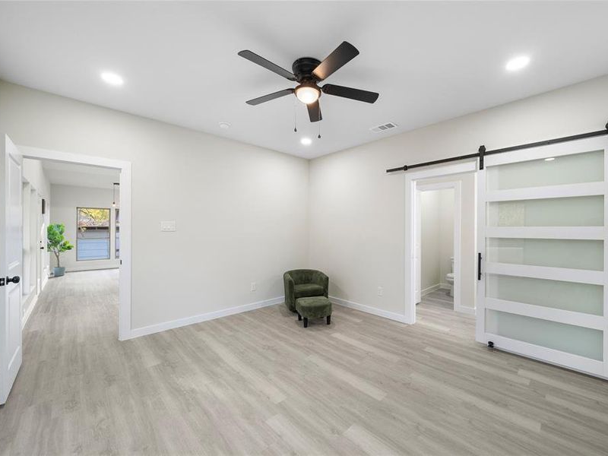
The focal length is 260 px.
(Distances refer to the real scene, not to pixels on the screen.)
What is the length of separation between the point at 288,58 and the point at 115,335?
393 centimetres

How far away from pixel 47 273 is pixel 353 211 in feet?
28.1

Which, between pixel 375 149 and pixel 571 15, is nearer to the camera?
pixel 571 15

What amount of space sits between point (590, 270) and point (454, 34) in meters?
2.53

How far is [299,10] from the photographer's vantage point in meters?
1.79

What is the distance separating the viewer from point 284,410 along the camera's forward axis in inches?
81.8

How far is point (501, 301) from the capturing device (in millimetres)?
2936

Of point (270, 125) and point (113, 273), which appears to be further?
point (113, 273)

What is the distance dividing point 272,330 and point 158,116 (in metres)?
3.25

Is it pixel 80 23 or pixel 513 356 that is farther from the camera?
pixel 513 356

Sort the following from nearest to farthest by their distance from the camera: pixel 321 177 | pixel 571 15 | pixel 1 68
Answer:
pixel 571 15, pixel 1 68, pixel 321 177

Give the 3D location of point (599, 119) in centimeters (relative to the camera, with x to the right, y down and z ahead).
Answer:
(284, -104, 237)

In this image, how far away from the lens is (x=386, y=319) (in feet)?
13.4

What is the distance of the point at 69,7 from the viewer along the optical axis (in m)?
1.88

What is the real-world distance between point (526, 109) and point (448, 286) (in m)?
4.14

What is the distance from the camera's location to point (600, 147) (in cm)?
233

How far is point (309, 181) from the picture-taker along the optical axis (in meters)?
5.53

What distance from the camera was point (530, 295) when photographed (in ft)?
9.10

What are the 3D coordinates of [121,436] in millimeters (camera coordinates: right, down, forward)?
(-1238, 1424, 1875)

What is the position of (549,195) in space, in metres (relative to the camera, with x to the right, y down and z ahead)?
(2.58, -0.34, 2.61)

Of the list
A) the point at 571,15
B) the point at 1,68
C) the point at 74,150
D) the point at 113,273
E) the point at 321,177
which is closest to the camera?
the point at 571,15

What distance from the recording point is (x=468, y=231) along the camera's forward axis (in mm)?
4408

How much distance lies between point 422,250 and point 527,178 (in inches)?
111
